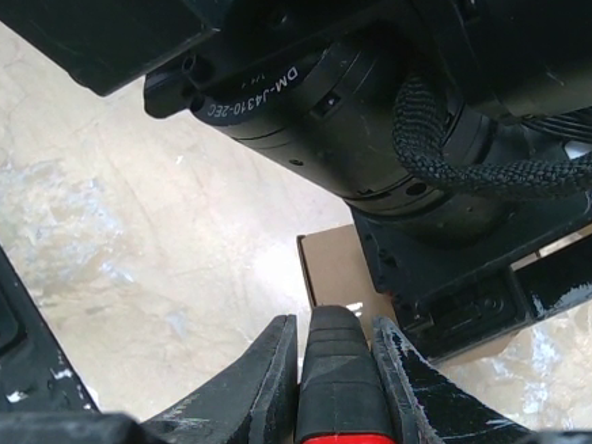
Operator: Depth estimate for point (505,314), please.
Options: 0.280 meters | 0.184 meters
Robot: 0.184 meters
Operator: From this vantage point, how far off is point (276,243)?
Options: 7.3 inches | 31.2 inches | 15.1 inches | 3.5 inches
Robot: 15.1 inches
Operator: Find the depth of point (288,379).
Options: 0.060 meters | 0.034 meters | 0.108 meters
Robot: 0.108 meters
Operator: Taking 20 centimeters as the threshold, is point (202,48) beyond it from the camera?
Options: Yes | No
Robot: No
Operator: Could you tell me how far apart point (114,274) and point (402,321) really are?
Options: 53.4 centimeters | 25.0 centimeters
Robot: 25.0 centimeters
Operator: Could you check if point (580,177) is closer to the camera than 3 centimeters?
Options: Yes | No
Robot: No
